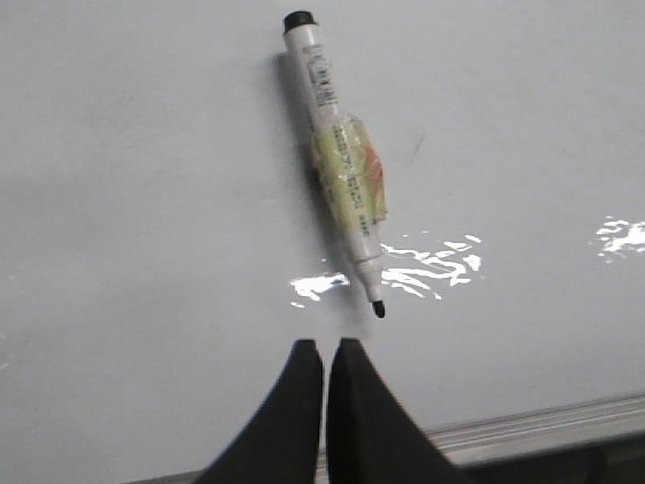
### What's the depth of the spot at (477, 370) in this frame?
26 cm

### What distance is the spot at (168, 440) from the camera at?
25 cm

### How far does the spot at (204, 249) sit from the spot at (89, 145)?
7 cm

### From the camera, how far is the spot at (89, 145)?
24 cm

### Looking at this photo, what's the depth of the spot at (228, 229)?
25 cm

